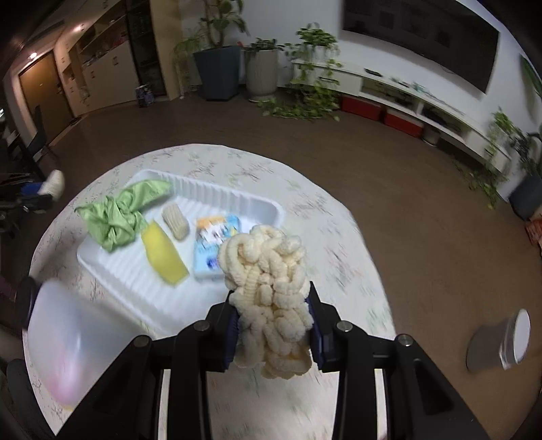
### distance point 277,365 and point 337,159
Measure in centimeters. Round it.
I'd say 117 cm.

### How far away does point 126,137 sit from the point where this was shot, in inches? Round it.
Approximately 55 in.

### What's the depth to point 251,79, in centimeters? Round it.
132 cm or so.

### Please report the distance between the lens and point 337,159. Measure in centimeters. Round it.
About 108 cm from the camera.

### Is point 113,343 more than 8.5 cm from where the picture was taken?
Yep

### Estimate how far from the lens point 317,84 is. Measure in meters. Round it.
I'd estimate 1.17 m.

